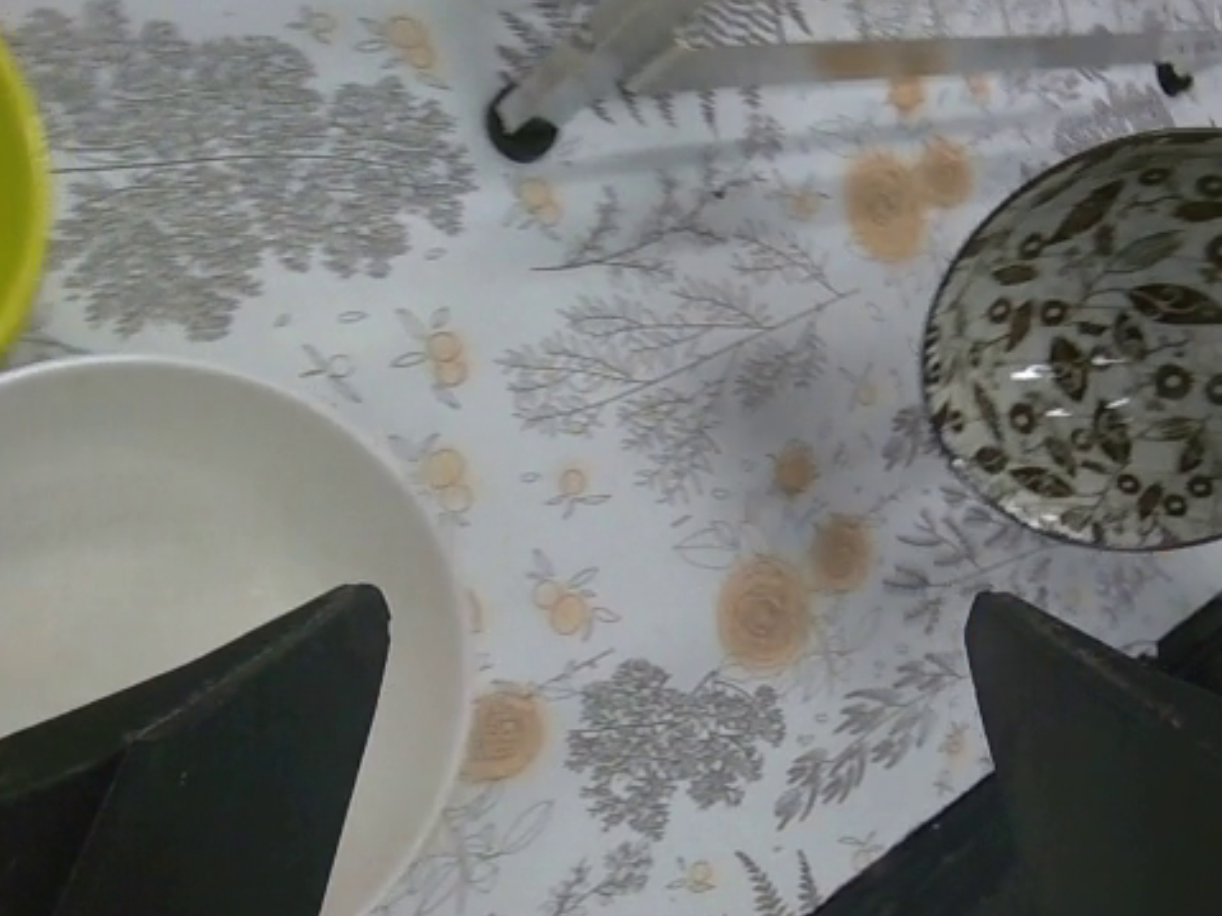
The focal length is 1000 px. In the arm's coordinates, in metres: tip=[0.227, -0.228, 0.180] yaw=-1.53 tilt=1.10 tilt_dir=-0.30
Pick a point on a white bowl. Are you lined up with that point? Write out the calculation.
White bowl: at (100, 516)
Where the gripper would land, going straight down: (473, 612)
Error right in the image ≈ -0.066 m
Error up in the image ≈ 0.022 m
Image right, in the arm's axes = (cos(yaw), sin(yaw)) = (cos(-1.53), sin(-1.53)) = (0.041, -0.999)
Image up, in the arm's axes = (-sin(yaw), cos(yaw)) = (0.999, 0.041)
Move = error right · image right + error up · image up = -0.066 · (0.041, -0.999) + 0.022 · (0.999, 0.041) = (0.019, 0.067) m
Target = tip + move = (0.227, -0.228) + (0.019, 0.067) = (0.246, -0.161) m
Length of the move = √(0.019² + 0.067²) = 0.070 m
Lined up (within 0.02 m)? 0.070 ≥ 0.02, so no
